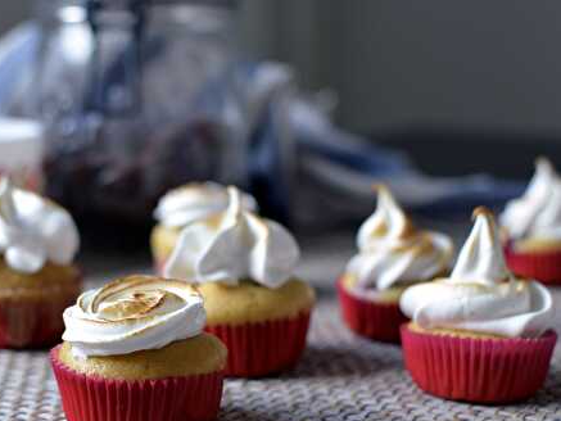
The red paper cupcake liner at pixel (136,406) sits 636mm from the camera.
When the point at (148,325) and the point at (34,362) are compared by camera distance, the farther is the point at (34,362).
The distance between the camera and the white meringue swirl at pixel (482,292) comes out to 685mm.
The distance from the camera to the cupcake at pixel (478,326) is 683mm.
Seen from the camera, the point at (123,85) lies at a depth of 944mm.
